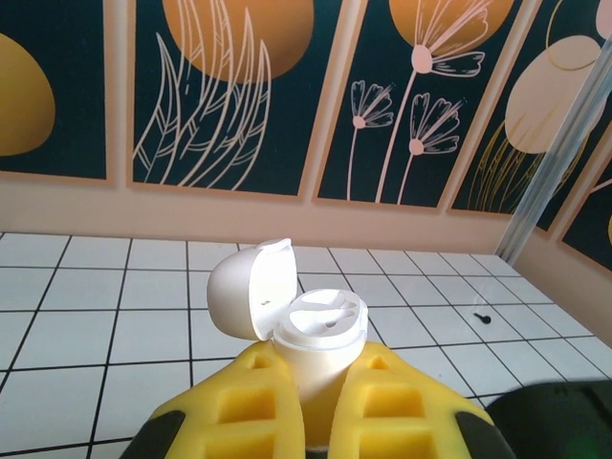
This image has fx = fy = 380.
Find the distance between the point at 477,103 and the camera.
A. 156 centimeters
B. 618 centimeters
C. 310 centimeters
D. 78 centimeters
D.
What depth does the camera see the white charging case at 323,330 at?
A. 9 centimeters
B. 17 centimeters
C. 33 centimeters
A.
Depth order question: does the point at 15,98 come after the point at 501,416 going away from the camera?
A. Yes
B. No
A.
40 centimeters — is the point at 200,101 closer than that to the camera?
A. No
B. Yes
A.
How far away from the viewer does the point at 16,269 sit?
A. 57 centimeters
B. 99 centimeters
A.
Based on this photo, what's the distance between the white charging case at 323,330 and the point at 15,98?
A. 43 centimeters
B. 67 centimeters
B.
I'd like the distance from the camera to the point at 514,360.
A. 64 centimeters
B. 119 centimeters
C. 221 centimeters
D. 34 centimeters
A.
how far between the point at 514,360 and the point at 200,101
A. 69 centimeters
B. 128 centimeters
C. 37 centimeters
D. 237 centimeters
A.
